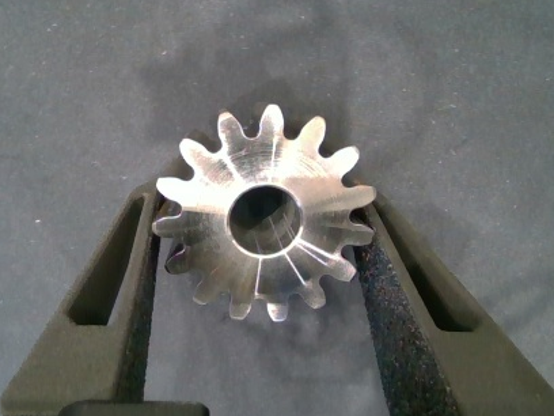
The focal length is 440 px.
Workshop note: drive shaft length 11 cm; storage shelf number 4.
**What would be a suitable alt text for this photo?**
A shiny metal gear sits between two dark gripper fingers above a dark grey surface.

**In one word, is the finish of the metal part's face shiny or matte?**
Shiny

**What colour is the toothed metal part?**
The toothed metal part is silver.

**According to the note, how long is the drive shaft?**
The drive shaft is 11 cm long.

**How much is the distance from the larger gear at x=261, y=227 to point x=505, y=250, in mm?**
Straight line: 91 mm.

